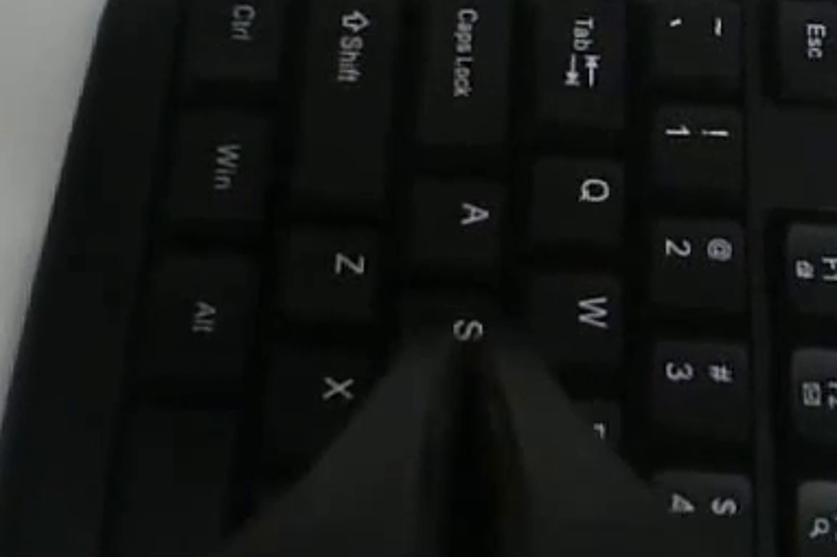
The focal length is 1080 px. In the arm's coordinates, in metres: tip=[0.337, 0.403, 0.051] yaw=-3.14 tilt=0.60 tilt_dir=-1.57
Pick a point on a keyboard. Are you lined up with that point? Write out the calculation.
Keyboard: pixel (660, 169)
Going straight down, the gripper lands at: (452, 449)
Error right in the picture: about 0.032 m
Error up in the picture: about 0.043 m
Picture right, in the arm's axes = (cos(yaw), sin(yaw)) = (cos(-3.14), sin(-3.14)) = (-1.000, -0.002)
Picture up, in the arm's axes = (-sin(yaw), cos(yaw)) = (0.002, -1.000)
Move = error right * picture right + error up * picture up = 0.032 * (-1.000, -0.002) + 0.043 * (0.002, -1.000) = (-0.032, -0.043) m
New position = tip + move = (0.337, 0.403) + (-0.032, -0.043) = (0.305, 0.360) m
Distance to move = sqrt((-0.032)^2 + (-0.043)^2) = 0.054 m
Lined up (within 0.02 m)? 0.054 >= 0.02, so no
